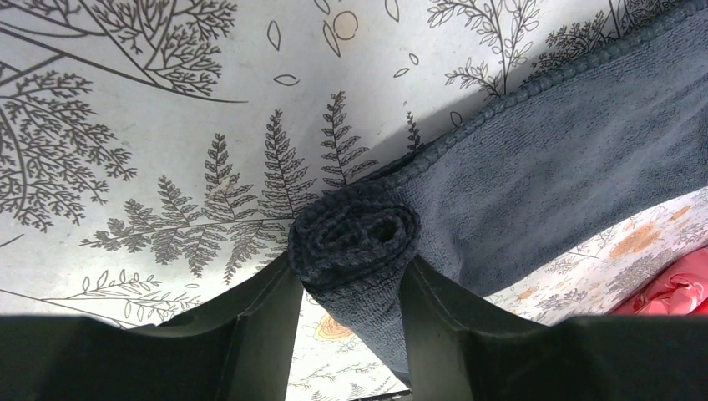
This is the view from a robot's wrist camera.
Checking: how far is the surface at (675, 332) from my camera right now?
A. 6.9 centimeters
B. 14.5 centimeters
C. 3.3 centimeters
C
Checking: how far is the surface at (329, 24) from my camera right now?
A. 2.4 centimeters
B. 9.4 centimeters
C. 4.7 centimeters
B
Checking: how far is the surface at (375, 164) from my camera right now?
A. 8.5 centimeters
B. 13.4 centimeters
B
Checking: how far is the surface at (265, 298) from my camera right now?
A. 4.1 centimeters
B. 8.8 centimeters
B
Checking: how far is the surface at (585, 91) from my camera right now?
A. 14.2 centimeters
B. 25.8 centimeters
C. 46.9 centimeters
A
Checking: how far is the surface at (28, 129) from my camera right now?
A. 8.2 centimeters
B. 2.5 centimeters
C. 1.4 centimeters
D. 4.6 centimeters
A
